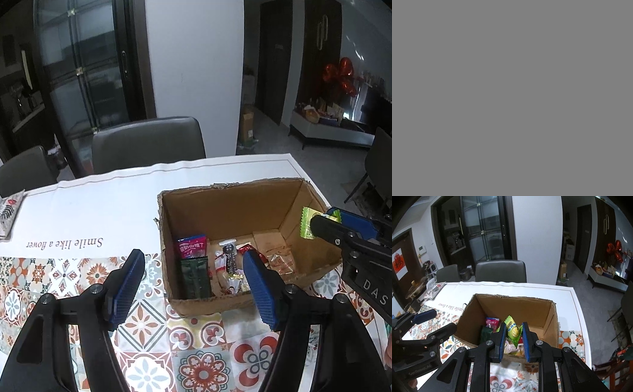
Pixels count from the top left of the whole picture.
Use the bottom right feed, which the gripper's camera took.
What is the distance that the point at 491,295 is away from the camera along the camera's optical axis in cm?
25.5

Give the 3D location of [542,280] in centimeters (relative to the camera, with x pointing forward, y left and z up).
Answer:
(134.4, -42.7, 30.3)

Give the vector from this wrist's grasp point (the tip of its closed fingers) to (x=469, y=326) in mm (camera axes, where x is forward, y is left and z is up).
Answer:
(115, 131, -43)

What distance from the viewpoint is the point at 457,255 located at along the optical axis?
1753mm

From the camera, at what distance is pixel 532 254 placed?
1105 mm

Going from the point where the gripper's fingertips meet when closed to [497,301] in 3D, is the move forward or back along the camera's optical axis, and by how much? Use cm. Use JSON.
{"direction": "forward", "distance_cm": 13.5}

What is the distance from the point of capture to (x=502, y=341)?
81 mm

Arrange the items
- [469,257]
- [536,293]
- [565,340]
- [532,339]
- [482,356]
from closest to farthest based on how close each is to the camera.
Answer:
[482,356], [532,339], [565,340], [536,293], [469,257]

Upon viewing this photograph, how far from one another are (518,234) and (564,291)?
922 mm

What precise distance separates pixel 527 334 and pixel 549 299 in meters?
0.385

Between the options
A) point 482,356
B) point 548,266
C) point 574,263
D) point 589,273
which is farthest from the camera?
point 574,263

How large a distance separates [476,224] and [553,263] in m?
1.281

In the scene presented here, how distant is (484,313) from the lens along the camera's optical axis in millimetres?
326

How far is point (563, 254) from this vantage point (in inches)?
106.97

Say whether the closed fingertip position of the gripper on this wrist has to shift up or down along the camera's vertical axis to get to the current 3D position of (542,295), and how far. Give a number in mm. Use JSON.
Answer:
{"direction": "up", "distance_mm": 59}

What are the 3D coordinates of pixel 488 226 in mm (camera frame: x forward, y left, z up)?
(982, 366, 1038)

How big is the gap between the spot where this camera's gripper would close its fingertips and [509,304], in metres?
0.134

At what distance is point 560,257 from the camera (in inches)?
40.55

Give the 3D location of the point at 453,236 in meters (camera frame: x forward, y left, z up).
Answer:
(1.816, 1.795, 1.878)

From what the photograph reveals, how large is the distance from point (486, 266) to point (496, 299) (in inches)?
17.01

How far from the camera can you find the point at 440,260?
134.7 cm

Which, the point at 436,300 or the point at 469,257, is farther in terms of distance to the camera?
the point at 469,257

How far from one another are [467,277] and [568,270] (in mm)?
2654

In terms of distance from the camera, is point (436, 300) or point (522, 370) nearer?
point (522, 370)

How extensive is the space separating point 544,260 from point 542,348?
1.257 metres

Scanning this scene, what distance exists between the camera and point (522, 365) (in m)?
0.239

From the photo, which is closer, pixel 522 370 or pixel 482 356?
pixel 482 356
